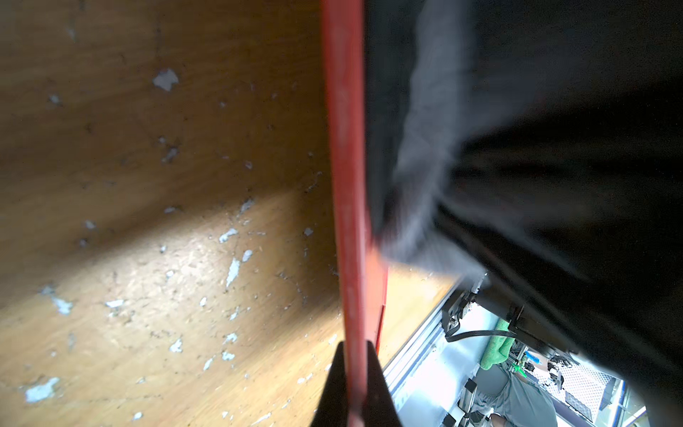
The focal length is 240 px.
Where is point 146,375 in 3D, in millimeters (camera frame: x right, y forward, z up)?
(-94, 111, -70)

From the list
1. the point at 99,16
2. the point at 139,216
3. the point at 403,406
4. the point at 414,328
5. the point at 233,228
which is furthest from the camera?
the point at 403,406

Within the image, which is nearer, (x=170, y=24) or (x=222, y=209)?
(x=170, y=24)

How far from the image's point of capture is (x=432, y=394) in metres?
0.47

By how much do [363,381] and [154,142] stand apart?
103 millimetres

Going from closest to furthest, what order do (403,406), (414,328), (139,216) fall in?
(139,216)
(414,328)
(403,406)

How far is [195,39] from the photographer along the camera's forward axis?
8.5 cm

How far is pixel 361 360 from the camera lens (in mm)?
62

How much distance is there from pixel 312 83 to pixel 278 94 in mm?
19

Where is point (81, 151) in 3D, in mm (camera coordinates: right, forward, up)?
(-85, 76, 19)

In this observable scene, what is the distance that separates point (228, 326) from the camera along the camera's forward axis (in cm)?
13.2

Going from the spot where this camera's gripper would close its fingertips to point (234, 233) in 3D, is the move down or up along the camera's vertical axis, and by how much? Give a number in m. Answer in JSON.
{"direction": "up", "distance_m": 0.042}

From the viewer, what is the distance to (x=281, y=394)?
0.18 m

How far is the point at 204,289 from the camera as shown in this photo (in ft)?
0.38

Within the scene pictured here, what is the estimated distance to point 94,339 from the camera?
0.09 m

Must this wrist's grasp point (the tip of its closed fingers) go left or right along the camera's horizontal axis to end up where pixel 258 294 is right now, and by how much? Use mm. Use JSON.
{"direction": "left", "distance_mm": 52}

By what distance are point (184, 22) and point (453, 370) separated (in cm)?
65.3

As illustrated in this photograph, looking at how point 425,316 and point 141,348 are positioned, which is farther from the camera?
point 425,316

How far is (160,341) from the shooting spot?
0.11 metres

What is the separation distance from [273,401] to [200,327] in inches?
3.83

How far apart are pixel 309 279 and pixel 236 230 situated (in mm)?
62

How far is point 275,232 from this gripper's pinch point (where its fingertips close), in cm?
6.9

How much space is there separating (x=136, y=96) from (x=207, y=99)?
2.1 cm

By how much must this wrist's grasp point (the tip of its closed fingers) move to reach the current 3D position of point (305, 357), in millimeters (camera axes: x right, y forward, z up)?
(-34, 92, -54)

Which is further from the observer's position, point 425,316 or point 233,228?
point 425,316

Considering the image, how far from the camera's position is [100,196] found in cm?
8.2

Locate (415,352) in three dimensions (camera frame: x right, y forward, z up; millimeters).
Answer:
(95, 339, -182)
